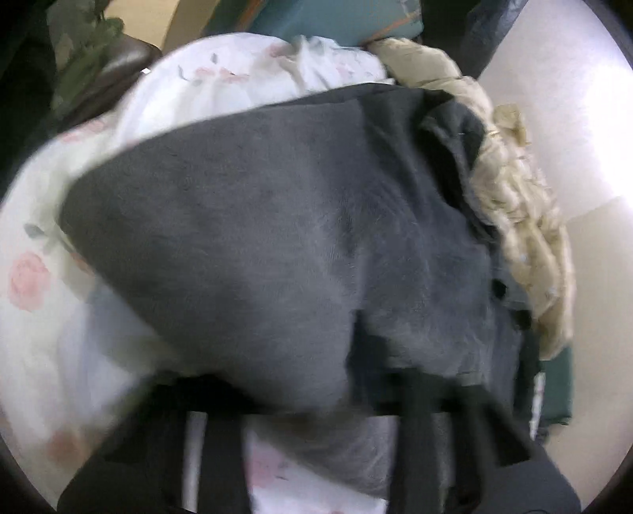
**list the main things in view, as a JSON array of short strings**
["dark grey garment", "white fabric with floral print", "crumpled cream fabric", "black gripper fingers", "teal fabric item", "pale glossy floor"]

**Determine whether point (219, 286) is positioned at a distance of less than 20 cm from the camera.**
yep

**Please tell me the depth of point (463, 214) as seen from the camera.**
Looks like 25.4 cm.

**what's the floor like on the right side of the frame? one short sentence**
It's a pale, glossy floor with light reflecting off it.

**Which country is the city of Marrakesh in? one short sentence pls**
Marrakesh is in Morocco.

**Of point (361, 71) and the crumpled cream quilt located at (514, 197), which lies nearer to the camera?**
Point (361, 71), I think.

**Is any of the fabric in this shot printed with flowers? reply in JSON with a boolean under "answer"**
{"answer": true}

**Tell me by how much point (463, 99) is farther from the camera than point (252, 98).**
Roughly 25.1 cm.

